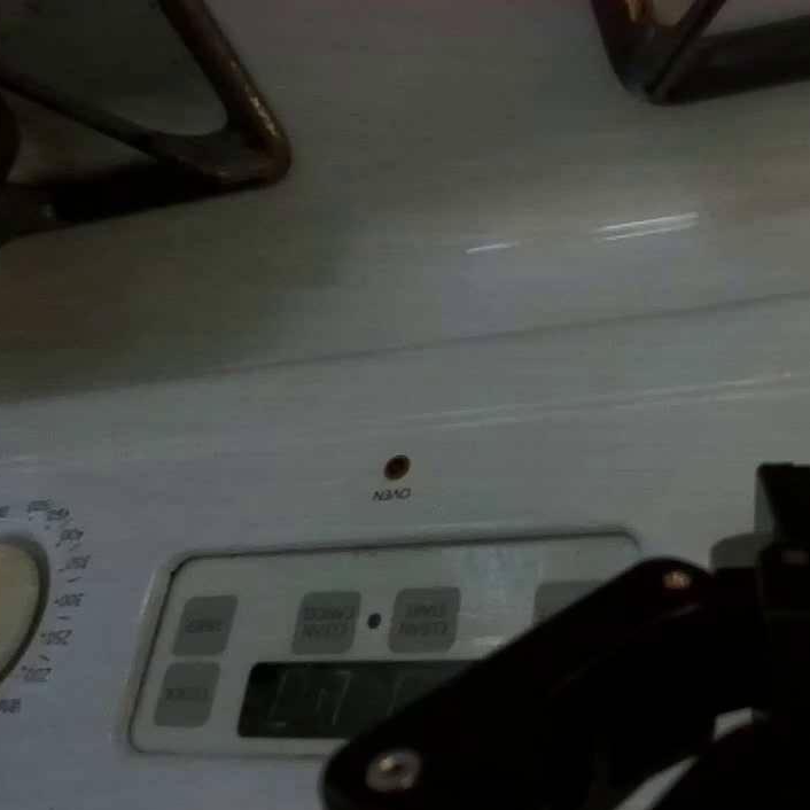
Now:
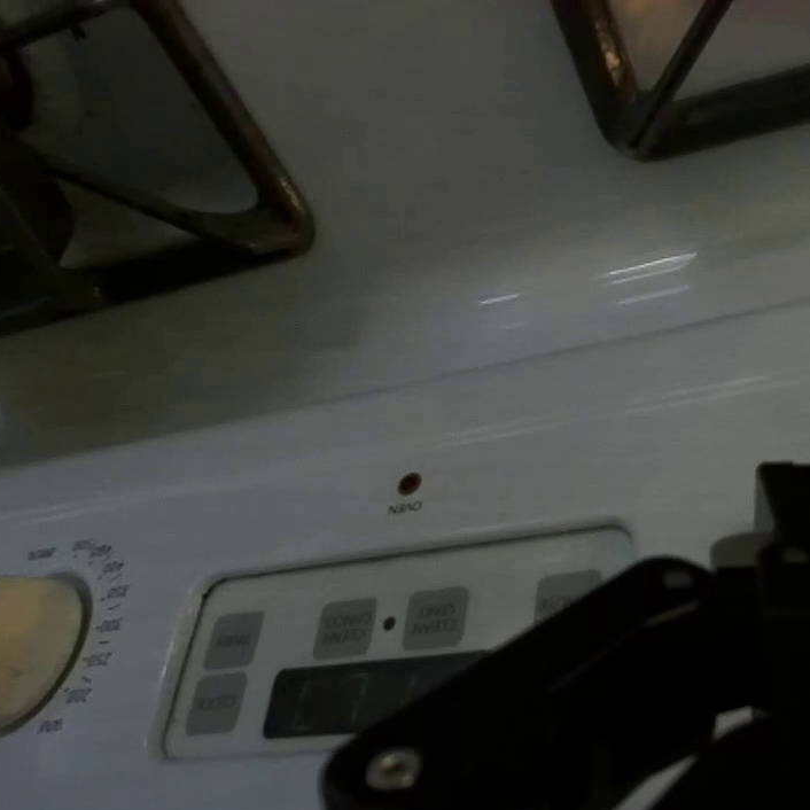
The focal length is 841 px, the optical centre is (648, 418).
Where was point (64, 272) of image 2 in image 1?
[9, 193]
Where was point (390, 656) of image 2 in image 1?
[375, 657]
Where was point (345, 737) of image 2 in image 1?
[330, 741]
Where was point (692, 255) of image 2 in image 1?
[704, 213]
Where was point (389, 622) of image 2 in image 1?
[374, 619]
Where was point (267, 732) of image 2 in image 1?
[242, 730]
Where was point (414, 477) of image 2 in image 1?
[402, 461]
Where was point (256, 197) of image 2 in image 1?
[225, 118]
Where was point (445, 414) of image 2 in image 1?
[437, 390]
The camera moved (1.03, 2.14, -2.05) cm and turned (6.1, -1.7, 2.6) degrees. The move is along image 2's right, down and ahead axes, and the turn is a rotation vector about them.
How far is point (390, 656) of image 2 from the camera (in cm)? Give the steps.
Match in image 1: (375, 657)
Lens distortion: small
Without the rotation = (375, 657) rotated by (-6.1, 1.7, -2.6) degrees = (406, 767)
Parallax in y = 767 - 656 = 111 px
Pixels from centre = 767 - 418 = 349 px
Depth = (focal length * move down - pixels from centre * move ahead) / parallax = (841 * 2.14 - 349 * (-2.05)) / 111 = (1799.74 - (-715.45)) / 111 = 2515.19 / 111 = 22.7 cm
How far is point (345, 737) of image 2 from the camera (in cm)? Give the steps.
Match in image 1: (330, 741)
Lens distortion: small
Without the rotation = (330, 741) rotated by (-6.1, 1.7, -2.6) degrees = (361, 859)
Parallax in y = 859 - 737 = 122 px
Pixels from centre = 859 - 418 = 441 px
Depth = (focal length * move down - pixels from centre * move ahead) / parallax = (841 * 2.14 - 441 * (-2.05)) / 122 = (1799.74 - (-904.05)) / 122 = 2703.79 / 122 = 22.2 cm
